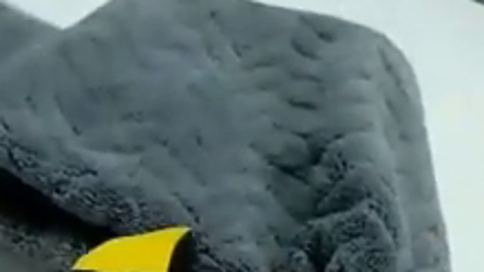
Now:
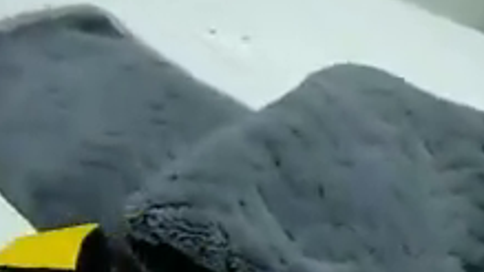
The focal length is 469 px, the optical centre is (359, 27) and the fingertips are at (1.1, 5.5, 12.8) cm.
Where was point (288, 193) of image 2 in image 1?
[81, 94]
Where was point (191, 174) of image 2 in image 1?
out of view
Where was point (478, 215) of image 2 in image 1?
[283, 108]
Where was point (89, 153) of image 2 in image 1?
out of view
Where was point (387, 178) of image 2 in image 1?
[188, 77]
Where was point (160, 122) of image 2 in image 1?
out of view
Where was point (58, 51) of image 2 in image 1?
out of view
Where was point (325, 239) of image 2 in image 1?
[112, 133]
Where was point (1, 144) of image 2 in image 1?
out of view
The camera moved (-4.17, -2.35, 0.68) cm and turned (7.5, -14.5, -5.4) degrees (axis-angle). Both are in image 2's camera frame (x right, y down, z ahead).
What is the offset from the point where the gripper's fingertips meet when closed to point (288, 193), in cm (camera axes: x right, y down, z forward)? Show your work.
In image 1: (81, 94)
Lens distortion: too large to triangulate
Estimated depth: about 16.8 cm
Right of the camera: about -2.7 cm
Down from the camera: about 6.3 cm
Offset = (right, down, depth) - fingertips = (-2.7, 6.3, 16.8) - (1.1, 5.5, 12.8) = (-3.8, 0.8, 4.0) cm
Would the fingertips close on that exact spot? no
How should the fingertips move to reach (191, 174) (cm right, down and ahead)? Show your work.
In image 1: out of view, so can't triangulate
Estimated depth: about 15.1 cm
Right of the camera: about -5.9 cm
Down from the camera: about 5.1 cm
Offset = (right, down, depth) - fingertips = (-5.9, 5.1, 15.1) - (1.1, 5.5, 12.8) = (-7.0, -0.4, 2.3) cm
Would the fingertips close on that exact spot? no
